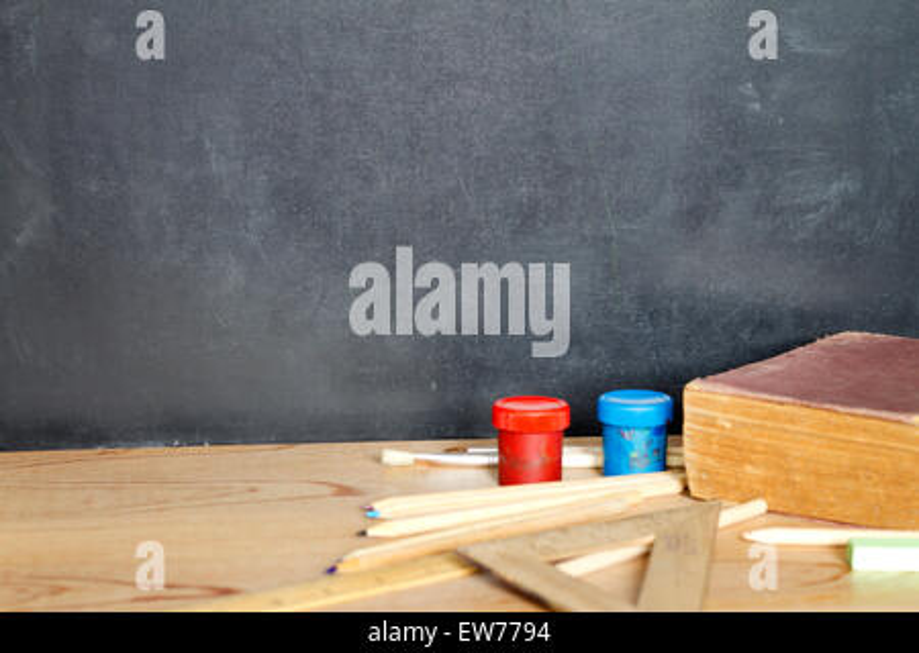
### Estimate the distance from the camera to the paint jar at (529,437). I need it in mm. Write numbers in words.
Seven hundred fifty-one millimetres.

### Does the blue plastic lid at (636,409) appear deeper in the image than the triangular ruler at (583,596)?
Yes.

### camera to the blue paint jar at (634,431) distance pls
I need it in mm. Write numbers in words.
Seven hundred sixty-five millimetres.

